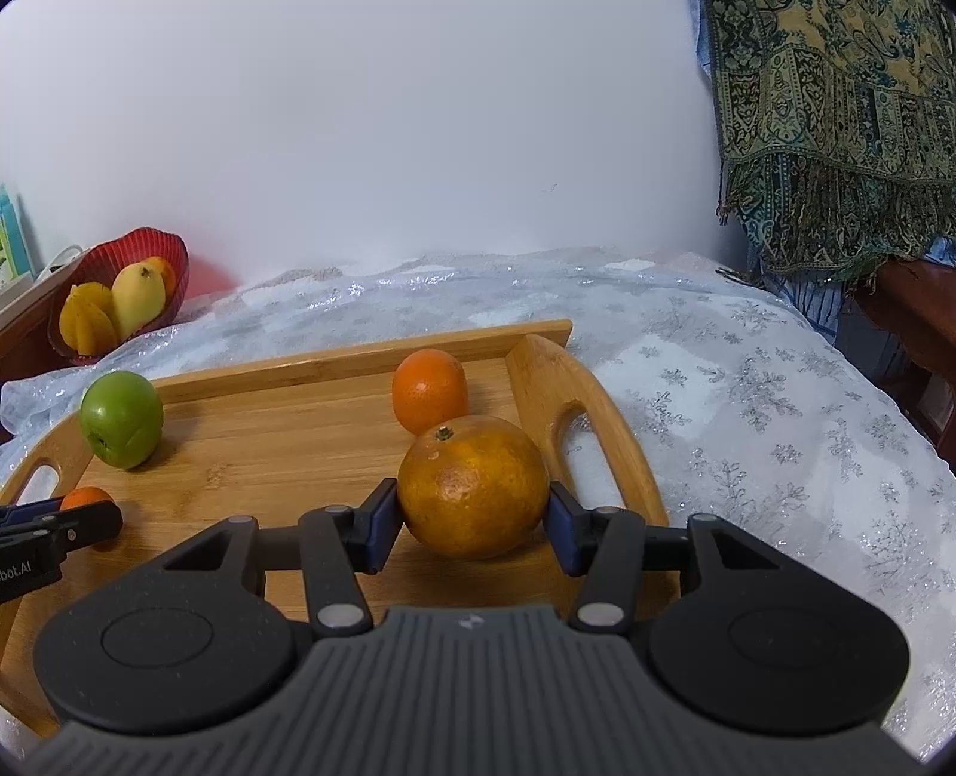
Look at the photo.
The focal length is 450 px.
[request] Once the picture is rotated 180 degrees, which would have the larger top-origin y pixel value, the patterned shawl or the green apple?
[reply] the patterned shawl
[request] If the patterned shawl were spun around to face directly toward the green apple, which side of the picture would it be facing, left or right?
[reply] left
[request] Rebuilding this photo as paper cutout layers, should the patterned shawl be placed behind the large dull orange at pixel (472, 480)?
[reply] yes
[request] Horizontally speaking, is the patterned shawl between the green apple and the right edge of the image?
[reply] yes
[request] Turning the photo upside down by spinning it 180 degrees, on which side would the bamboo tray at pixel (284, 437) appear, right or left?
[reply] right
